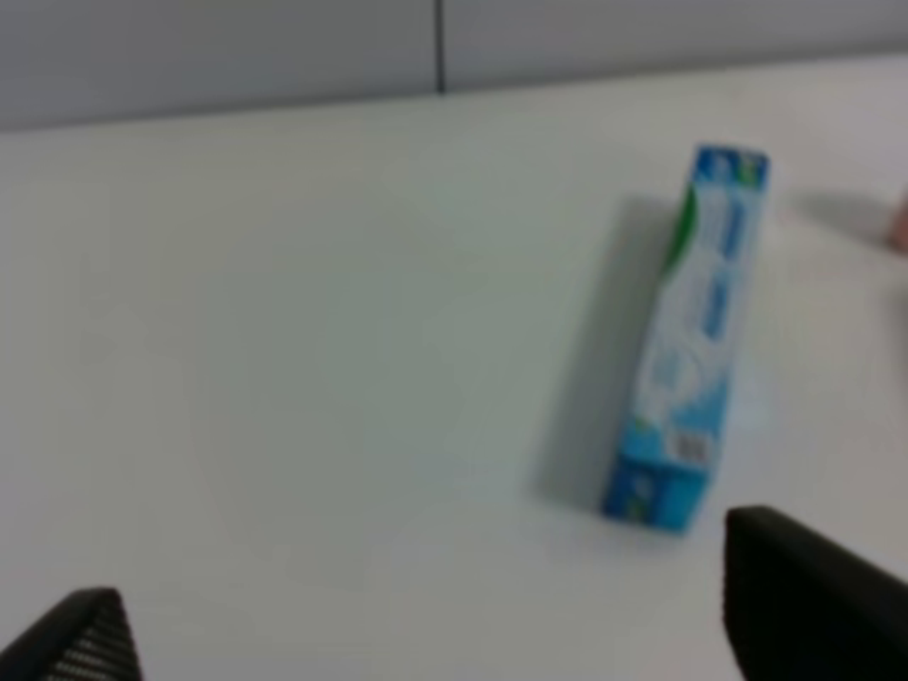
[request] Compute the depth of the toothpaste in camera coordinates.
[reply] 15.9 in
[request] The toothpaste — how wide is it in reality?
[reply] 1.6 in
